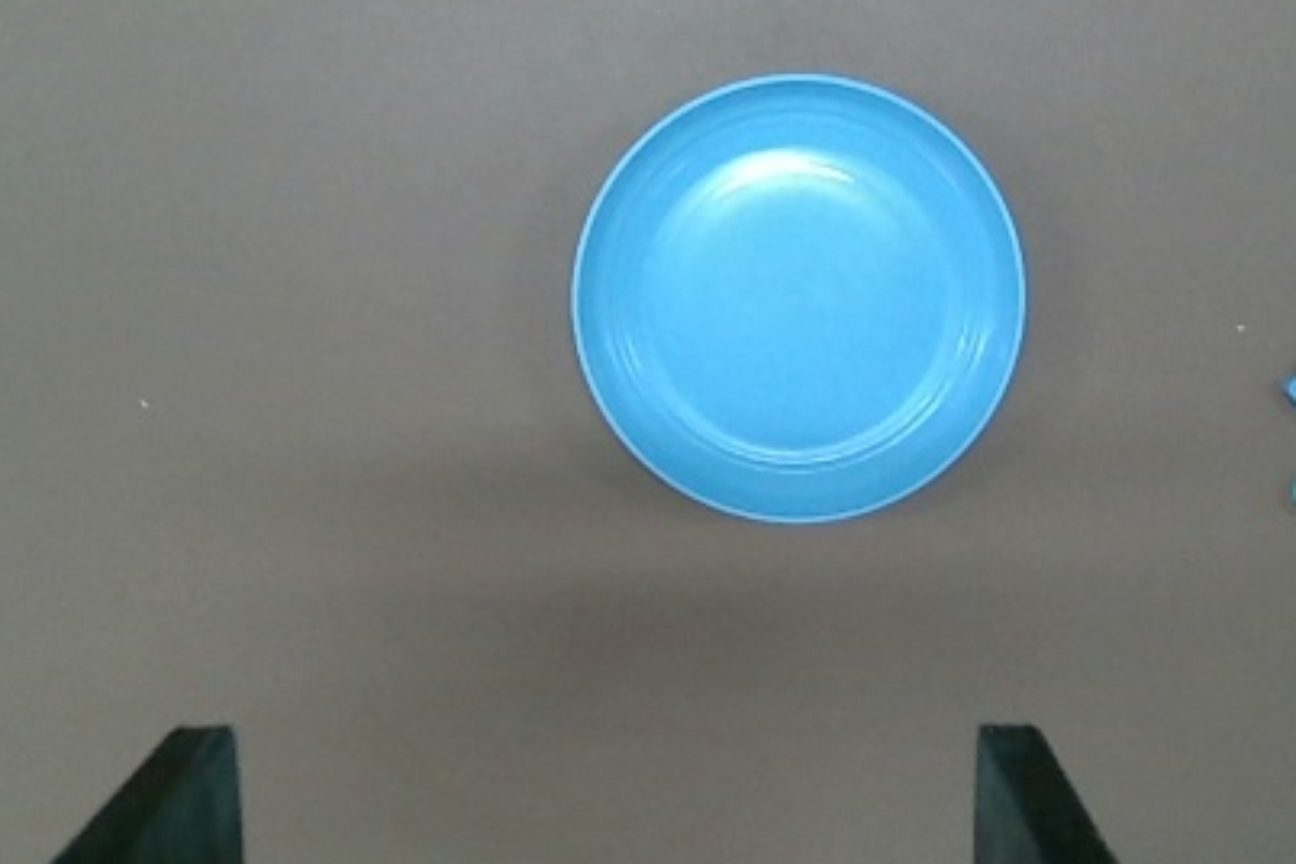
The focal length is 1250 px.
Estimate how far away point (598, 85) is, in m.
0.564
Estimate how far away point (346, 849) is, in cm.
59.5
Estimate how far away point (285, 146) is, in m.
0.569
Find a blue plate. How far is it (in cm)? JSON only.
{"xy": [794, 298], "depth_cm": 56.3}
